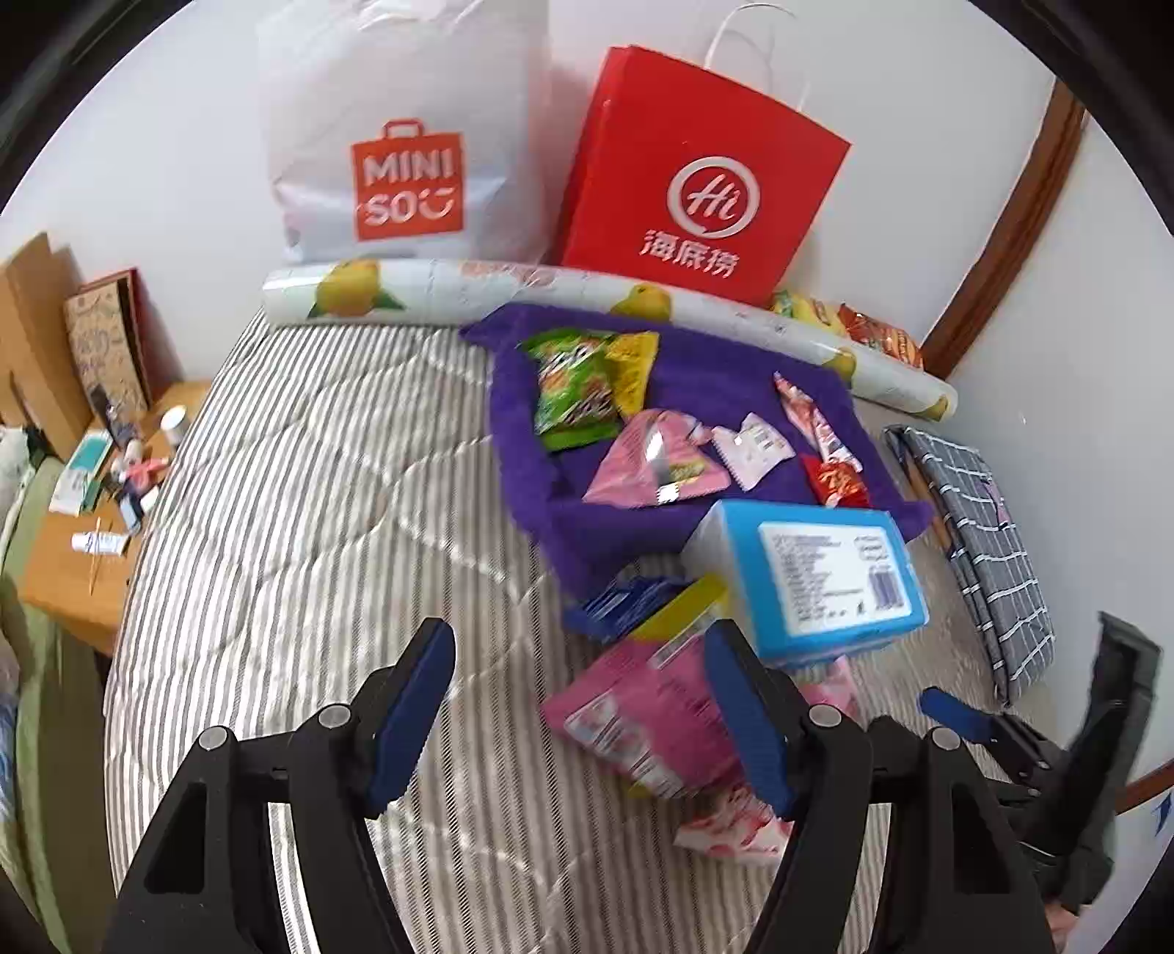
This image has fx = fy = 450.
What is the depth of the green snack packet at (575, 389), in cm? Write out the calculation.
Real size ≈ 7.8 cm
Edges: (565, 328), (584, 444)
Size in the image = sqrt((584 - 565)^2 + (444 - 328)^2) = 118 px
Depth = focal length * real size / size in the image = 450 * 7.8 / 118 = 29.7 cm
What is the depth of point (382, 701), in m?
0.078
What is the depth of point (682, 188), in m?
0.311
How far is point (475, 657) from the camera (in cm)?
21.4
